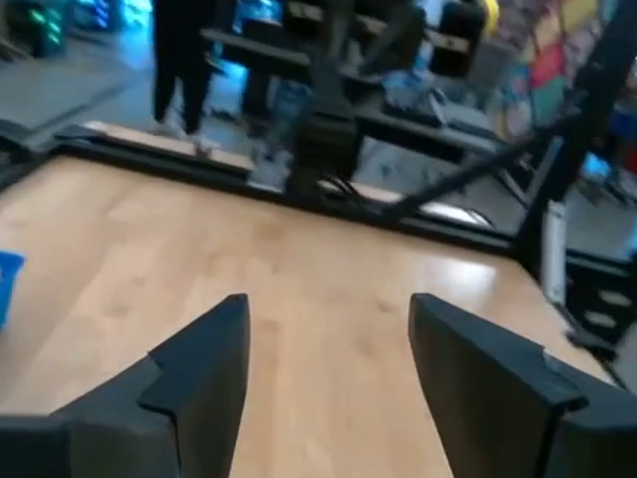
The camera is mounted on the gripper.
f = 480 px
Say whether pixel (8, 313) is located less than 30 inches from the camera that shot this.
yes

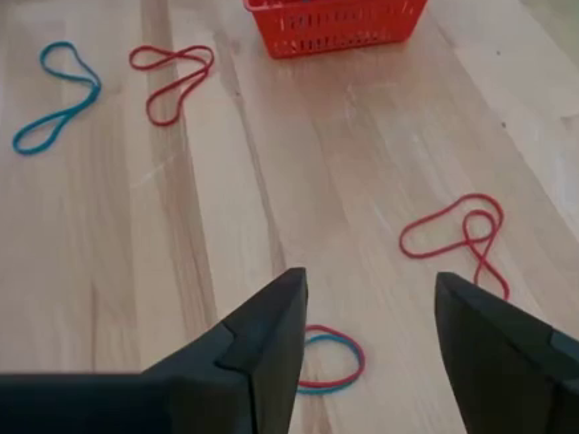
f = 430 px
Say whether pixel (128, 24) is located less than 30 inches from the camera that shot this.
yes

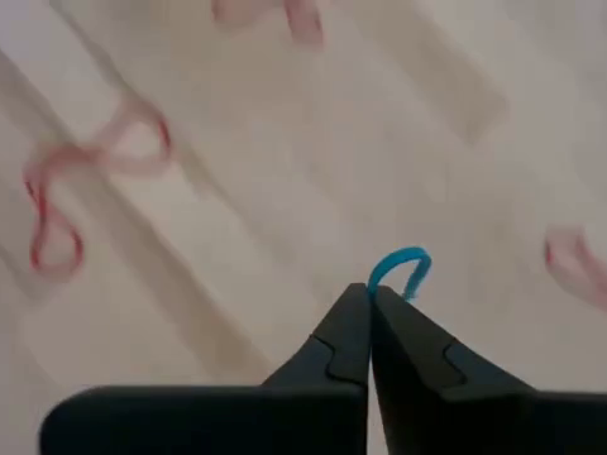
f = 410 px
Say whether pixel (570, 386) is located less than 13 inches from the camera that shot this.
yes

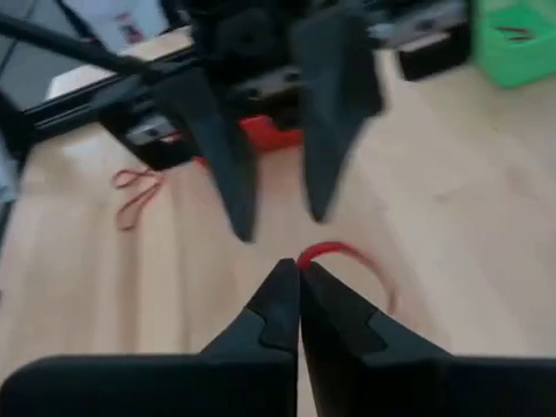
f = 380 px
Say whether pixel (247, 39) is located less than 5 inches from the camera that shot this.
no

